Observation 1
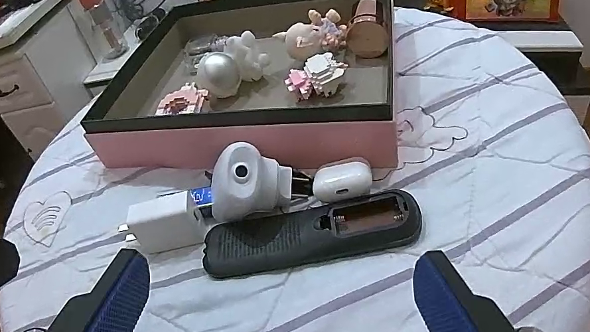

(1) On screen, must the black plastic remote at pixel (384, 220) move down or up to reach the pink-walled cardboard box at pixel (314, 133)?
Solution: Up
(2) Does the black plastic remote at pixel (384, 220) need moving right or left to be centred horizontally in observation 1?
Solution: Left
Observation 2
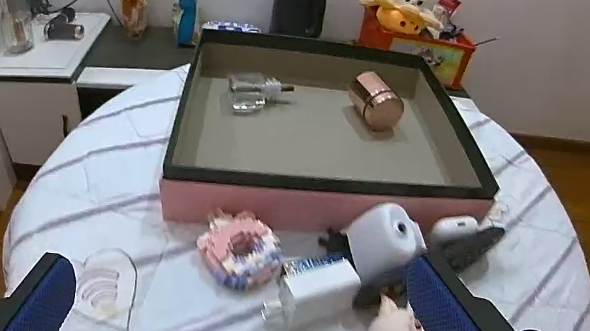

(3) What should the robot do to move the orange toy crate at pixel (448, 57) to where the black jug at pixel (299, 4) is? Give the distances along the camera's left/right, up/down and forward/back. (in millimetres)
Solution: 466 mm to the left, 136 mm up, 7 mm forward
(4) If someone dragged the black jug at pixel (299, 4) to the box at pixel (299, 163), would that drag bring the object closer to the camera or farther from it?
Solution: Closer
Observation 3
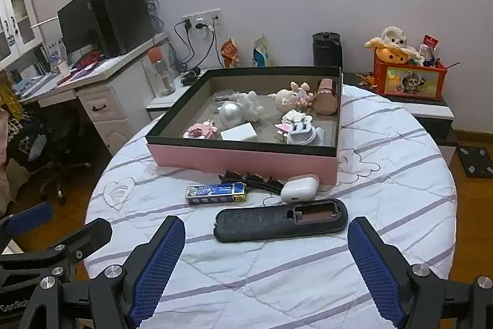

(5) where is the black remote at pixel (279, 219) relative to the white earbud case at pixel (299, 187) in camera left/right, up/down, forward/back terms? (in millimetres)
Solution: 24 mm to the left, 34 mm down, 15 mm back
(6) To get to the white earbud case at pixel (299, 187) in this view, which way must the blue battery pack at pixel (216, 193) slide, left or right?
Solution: Right
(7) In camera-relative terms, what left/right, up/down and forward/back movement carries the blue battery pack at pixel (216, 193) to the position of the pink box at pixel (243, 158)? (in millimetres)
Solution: 35 mm to the right, 44 mm up, 10 mm forward
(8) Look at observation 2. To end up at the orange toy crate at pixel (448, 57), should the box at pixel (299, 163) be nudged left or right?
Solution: Right
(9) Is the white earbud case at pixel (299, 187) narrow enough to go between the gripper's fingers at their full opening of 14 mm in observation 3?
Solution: No
